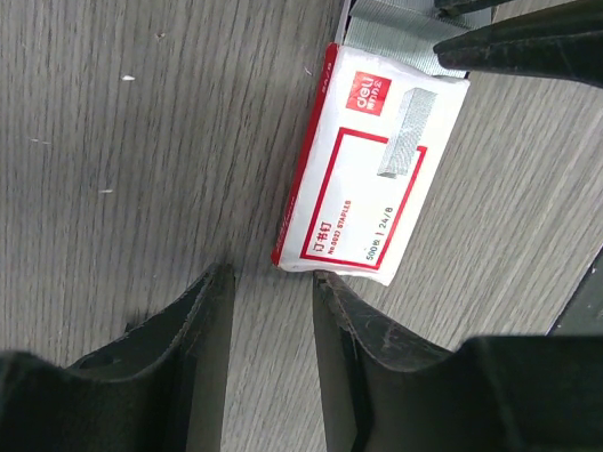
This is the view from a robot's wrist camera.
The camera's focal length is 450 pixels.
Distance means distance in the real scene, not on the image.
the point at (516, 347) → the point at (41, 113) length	130 mm
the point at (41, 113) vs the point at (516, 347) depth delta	84 mm
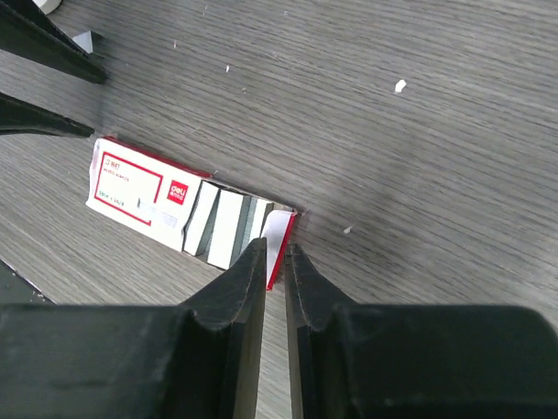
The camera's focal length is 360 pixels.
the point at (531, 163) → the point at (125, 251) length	196 mm
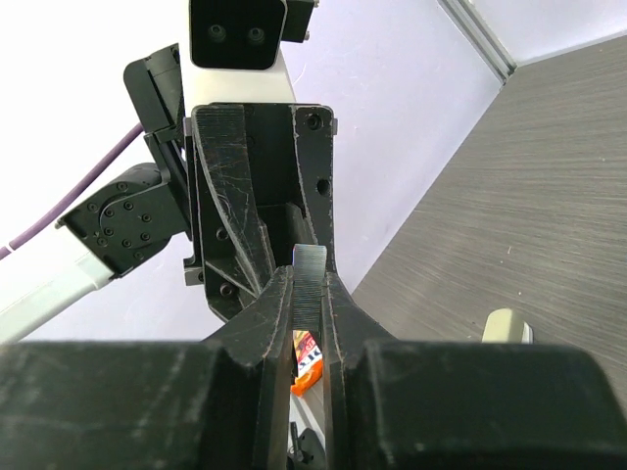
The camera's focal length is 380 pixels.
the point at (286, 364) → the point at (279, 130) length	124 mm
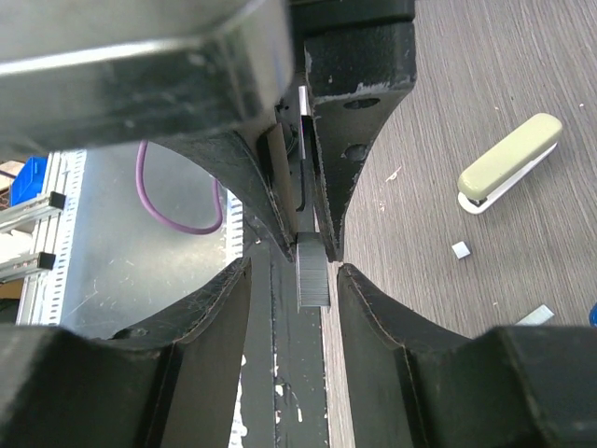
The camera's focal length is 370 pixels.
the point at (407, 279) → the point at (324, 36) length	336 mm
